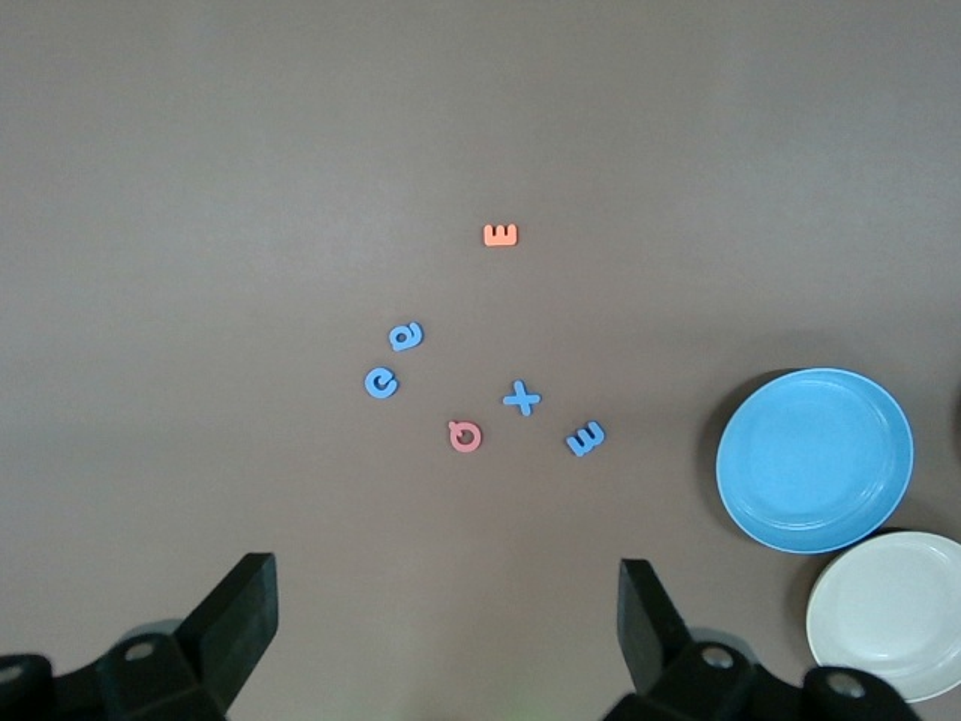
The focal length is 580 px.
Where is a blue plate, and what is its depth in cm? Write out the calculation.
Position in the image: (816, 454)
Opposite edges: (716, 460), (912, 460)
Span in the image = 912 - 716 = 196 px
Real span ≈ 19.4 cm
Depth = focal length * real span / span in the image = 580 * 19.4 / 196 = 57.4 cm
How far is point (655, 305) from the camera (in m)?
0.59
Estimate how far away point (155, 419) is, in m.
0.64
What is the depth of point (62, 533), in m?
0.66
